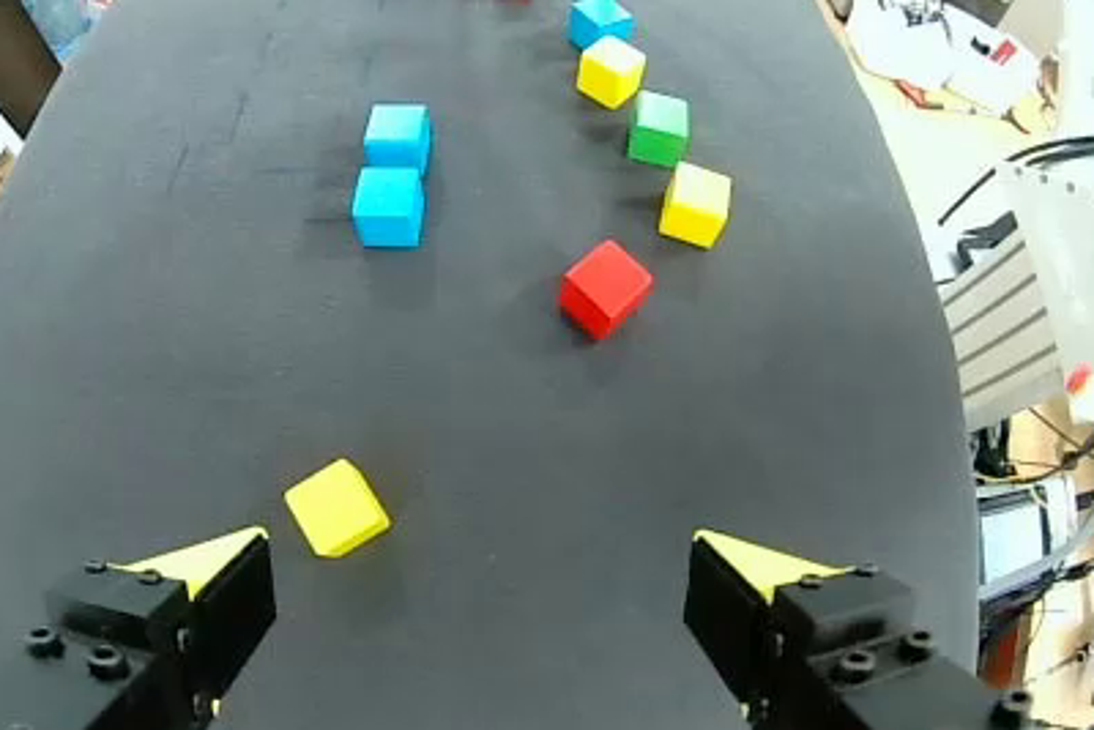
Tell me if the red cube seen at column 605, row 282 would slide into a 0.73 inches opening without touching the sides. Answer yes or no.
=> No.
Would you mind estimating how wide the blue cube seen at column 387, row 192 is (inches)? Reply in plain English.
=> The width of the blue cube seen at column 387, row 192 is 1.4 inches.
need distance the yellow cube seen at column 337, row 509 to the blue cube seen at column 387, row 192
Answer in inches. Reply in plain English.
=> Taking depth into account, the yellow cube seen at column 337, row 509 and the blue cube seen at column 387, row 192 are 6.1 inches apart.
